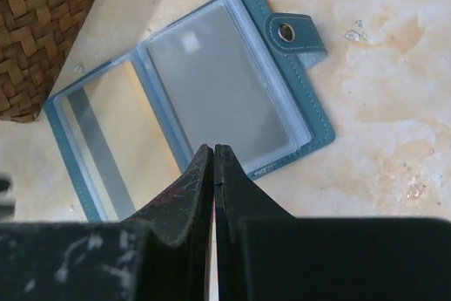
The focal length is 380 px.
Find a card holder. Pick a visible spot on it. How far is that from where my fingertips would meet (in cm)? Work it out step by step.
Where the fingertips would meet: at (216, 151), depth ~ 14.9 cm
Card holder: at (209, 85), depth ~ 22.1 cm
Ahead = object depth - fingertip depth = 22.1 - 14.9 = 7.2 cm
Right of the fingertips ~ -0.6 cm
Down from the fingertips ~ -2.8 cm
Straight-line distance = sqrt(ahead**2 + right**2 + down**2) = sqrt(7.2**2 + (-0.6)**2 + (-2.8)**2) = 7.7 cm
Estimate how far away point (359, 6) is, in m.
0.20
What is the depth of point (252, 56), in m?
0.21
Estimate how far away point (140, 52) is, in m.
0.23
